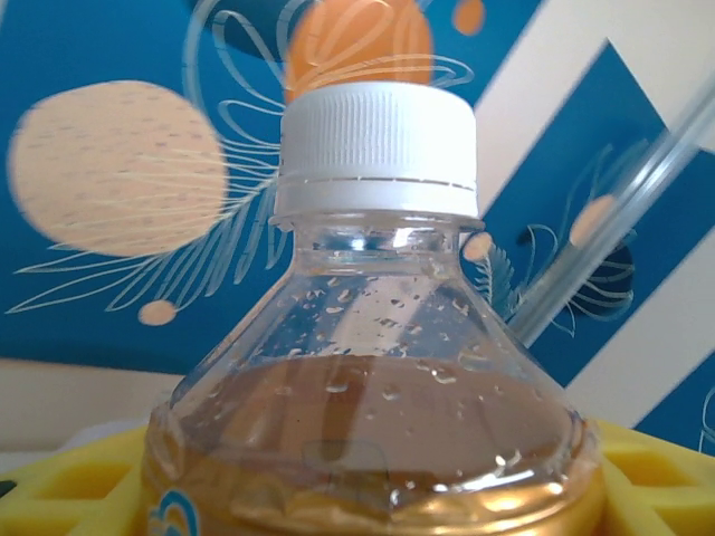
what is distance of pixel column 41, row 494 to the camera 64mm.
From where this photo was taken, how far away is pixel column 503, row 280? It's roughly 737mm from the lens.
Of pixel column 22, row 328 and pixel column 524, row 273, which has the smaller depth? Pixel column 22, row 328 is in front.
i need the depth for pixel column 292, row 189 Roughly 94mm.
How far does the camera sit from pixel column 264, row 178? Estimated at 448mm.
Please give distance of pixel column 264, row 178 from pixel column 41, row 494. Approximately 406mm.
I'd like the distance from the camera to pixel column 456, row 51. About 463mm.
